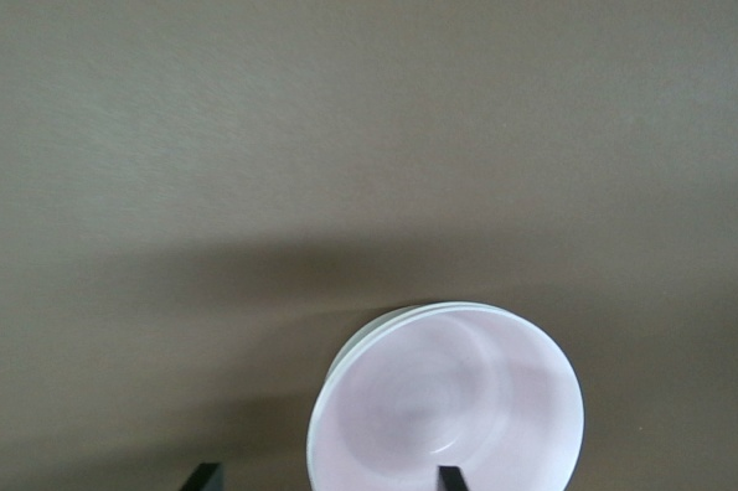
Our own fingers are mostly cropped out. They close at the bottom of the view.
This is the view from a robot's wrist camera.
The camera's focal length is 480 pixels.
(1) Please report the left/right offset of the white bowl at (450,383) from the gripper.
a. 6 cm right
b. 6 cm left
Solution: a
(2) gripper pushed 5 cm where it points... still short of the white bowl?
a. No
b. Yes
Solution: b
(3) Does pointing the jaws straight at the white bowl require an upward or a downward shift in the gripper camera image?
a. up
b. down
Solution: a
